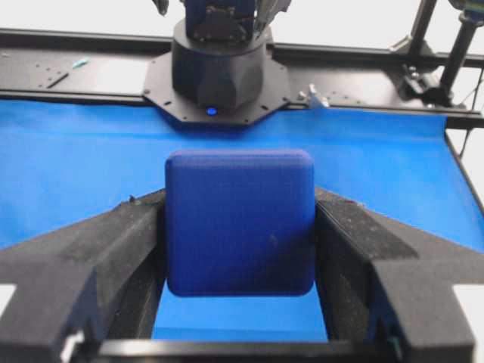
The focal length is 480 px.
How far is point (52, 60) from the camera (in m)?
0.73
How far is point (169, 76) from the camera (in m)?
0.67
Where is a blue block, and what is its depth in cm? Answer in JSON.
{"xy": [239, 217], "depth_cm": 13.7}
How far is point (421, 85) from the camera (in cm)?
73.5
